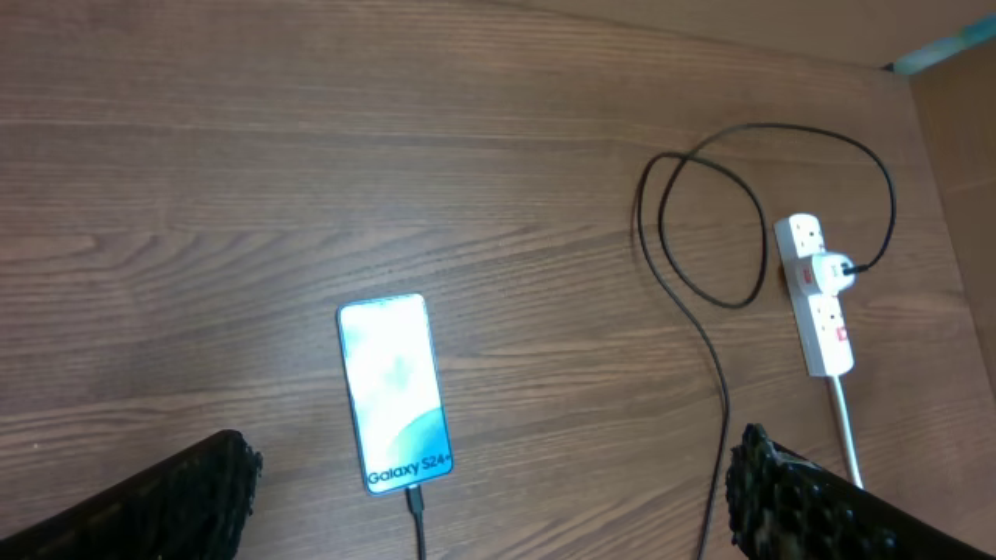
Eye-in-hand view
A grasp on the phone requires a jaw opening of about 0.074 m.
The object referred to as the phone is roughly 0.156 m long.
